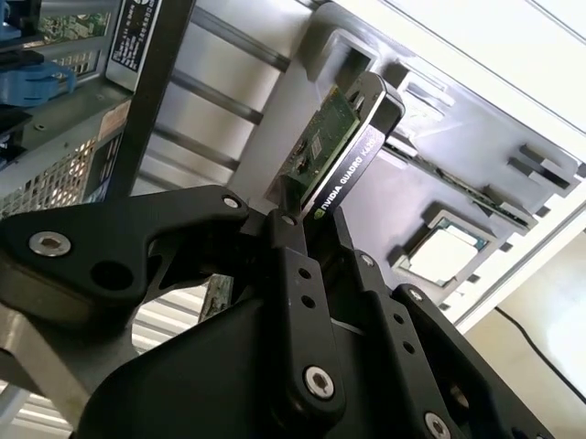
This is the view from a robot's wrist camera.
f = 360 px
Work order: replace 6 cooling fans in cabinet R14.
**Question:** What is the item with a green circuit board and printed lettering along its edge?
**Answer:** An NVIDIA Quadro graphics card

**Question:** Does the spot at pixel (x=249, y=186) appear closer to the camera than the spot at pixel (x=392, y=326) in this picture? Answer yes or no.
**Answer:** No.

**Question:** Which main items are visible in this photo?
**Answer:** Gripper, graphics card, tray, computer chassis, cable

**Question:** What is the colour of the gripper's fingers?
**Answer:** Black

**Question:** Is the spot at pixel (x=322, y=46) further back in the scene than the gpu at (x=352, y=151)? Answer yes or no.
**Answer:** Yes.

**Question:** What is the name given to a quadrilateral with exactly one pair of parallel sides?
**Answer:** A trapezium (trapezoid)

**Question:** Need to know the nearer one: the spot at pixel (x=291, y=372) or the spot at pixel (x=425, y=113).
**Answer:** spot at pixel (x=291, y=372)

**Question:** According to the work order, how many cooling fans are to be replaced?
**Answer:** The work order calls for 6 cooling fans to be replaced.

